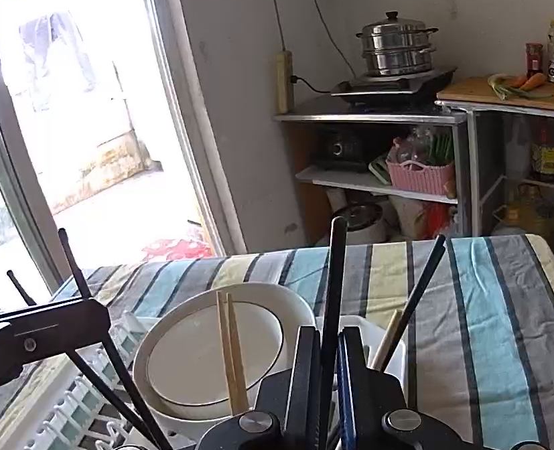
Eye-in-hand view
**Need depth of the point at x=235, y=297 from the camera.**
It's roughly 366 mm from the lens.

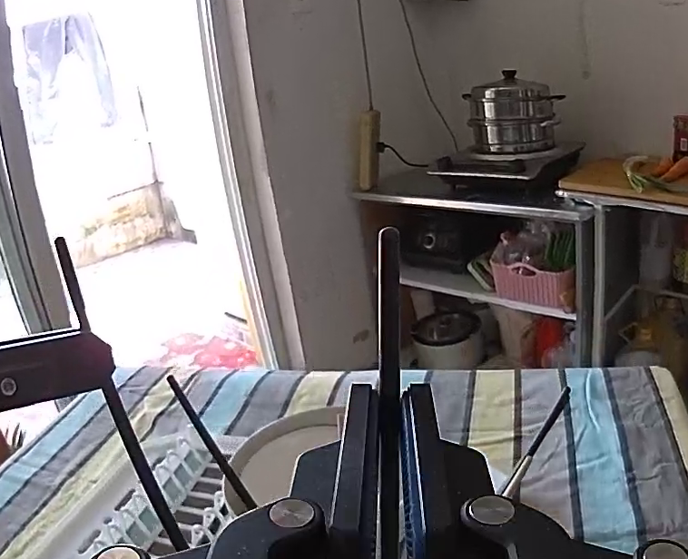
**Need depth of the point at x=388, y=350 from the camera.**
It's roughly 116 mm from the lens.

